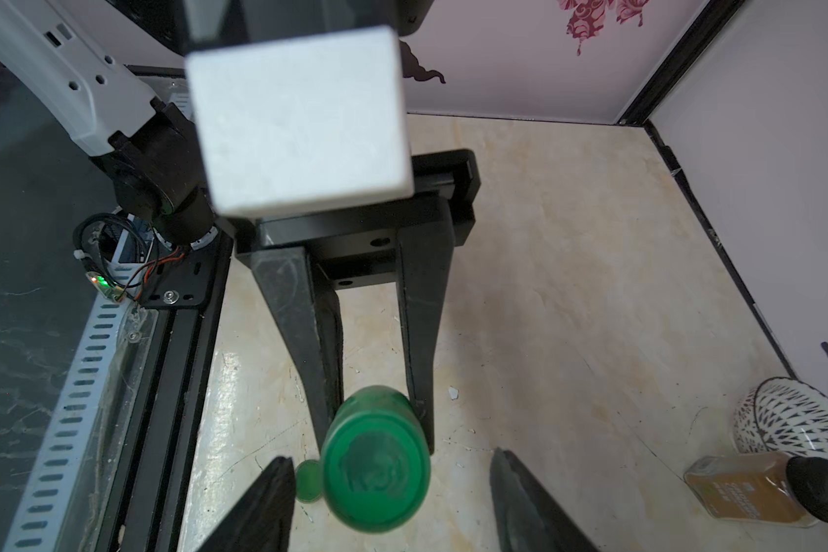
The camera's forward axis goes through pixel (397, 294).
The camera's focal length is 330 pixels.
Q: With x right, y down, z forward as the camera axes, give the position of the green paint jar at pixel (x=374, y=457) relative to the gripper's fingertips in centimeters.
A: (-0.5, -0.4, 0.0)
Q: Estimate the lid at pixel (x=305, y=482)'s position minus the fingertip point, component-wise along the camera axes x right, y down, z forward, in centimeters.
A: (-7.9, 12.1, 21.2)
